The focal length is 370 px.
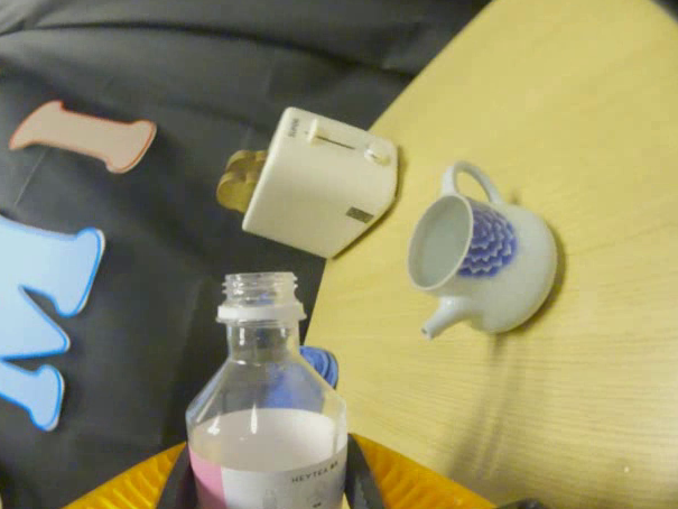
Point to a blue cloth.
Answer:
(321,363)

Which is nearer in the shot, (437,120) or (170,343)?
(437,120)

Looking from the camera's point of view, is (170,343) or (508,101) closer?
(508,101)

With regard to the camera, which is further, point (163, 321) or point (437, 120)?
point (163, 321)

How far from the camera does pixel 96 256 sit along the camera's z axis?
0.473 m

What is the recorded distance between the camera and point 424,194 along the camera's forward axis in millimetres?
375

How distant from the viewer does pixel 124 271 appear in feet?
1.591

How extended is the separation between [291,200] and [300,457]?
355 millimetres

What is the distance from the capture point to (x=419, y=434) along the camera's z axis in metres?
0.242

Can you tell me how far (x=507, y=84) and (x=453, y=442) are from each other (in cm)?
32.8

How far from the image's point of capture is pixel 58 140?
0.513 metres

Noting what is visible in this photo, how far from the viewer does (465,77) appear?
0.356 metres

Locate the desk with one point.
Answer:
(615, 327)

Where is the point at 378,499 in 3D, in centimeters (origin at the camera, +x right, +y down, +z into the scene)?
(1.7, 8.1, 8.3)

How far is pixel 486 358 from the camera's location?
0.725 ft

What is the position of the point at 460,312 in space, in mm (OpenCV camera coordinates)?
(67, 33, 185)

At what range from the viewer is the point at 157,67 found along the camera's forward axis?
24.16 inches

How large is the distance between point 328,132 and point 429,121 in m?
0.130

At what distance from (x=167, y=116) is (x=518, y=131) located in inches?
25.33

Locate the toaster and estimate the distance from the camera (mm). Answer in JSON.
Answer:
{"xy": [322, 179], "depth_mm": 382}
